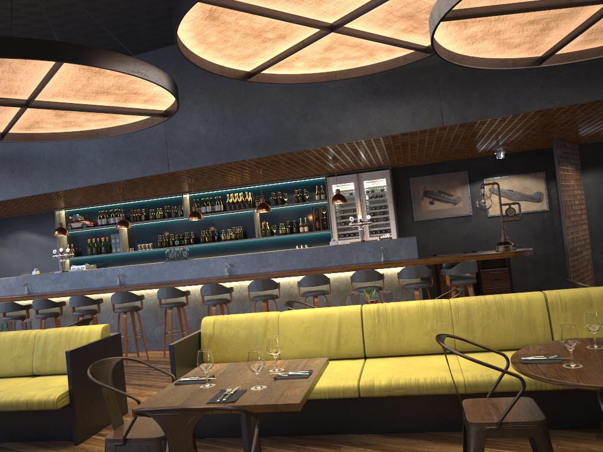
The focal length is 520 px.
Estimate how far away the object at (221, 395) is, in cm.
275.2
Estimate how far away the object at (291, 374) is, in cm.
303.1
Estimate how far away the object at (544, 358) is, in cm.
280.8
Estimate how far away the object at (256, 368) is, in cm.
283.8
